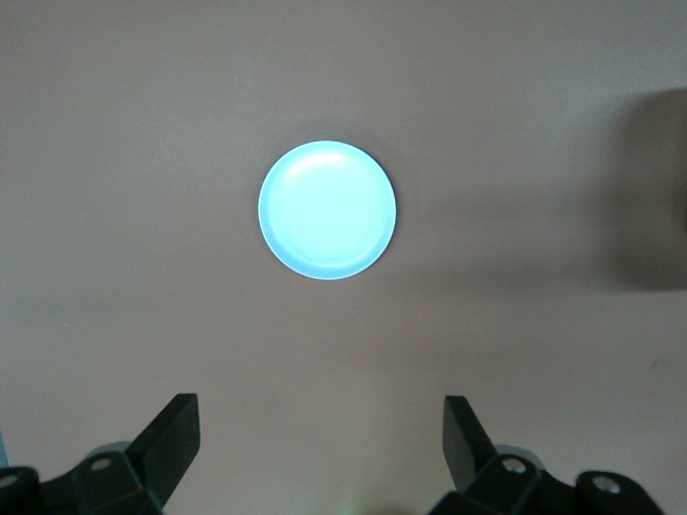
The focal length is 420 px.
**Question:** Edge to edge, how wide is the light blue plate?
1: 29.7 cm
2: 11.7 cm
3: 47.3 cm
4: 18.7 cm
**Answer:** 4

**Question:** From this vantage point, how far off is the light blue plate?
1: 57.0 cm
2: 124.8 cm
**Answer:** 1

